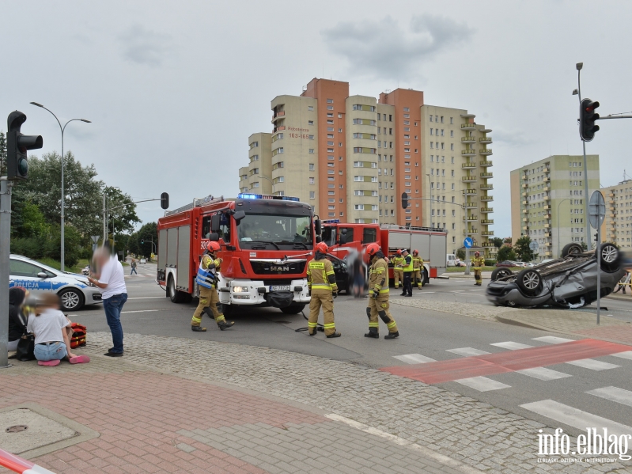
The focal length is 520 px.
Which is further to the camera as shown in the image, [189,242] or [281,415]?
[189,242]

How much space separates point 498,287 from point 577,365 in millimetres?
7649

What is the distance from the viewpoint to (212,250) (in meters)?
11.2

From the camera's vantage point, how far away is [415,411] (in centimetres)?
559

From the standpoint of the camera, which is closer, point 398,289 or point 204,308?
point 204,308

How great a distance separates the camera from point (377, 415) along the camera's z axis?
5.40 metres

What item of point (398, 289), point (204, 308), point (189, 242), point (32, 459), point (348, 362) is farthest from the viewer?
point (398, 289)

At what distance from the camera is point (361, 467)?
3.95m

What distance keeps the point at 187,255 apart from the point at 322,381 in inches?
348

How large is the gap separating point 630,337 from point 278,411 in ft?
26.0

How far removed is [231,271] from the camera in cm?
1176

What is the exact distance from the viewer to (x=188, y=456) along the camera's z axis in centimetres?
392

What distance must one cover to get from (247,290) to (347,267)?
782 cm

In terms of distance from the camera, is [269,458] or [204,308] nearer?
[269,458]

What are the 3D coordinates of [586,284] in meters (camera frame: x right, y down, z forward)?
(7.51, 1.32, 14.68)

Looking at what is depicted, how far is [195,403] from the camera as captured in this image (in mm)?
5342

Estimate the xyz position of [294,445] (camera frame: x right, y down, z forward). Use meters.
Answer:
(-0.18, 1.71, 4.30)

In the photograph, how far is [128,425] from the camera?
4.56 metres

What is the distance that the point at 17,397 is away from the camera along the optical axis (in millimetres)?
5306

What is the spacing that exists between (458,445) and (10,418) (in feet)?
13.0

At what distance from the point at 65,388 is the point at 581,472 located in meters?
5.09

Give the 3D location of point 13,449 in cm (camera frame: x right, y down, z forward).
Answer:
(-228, 160, 390)

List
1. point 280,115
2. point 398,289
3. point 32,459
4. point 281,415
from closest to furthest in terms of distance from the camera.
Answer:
1. point 32,459
2. point 281,415
3. point 398,289
4. point 280,115
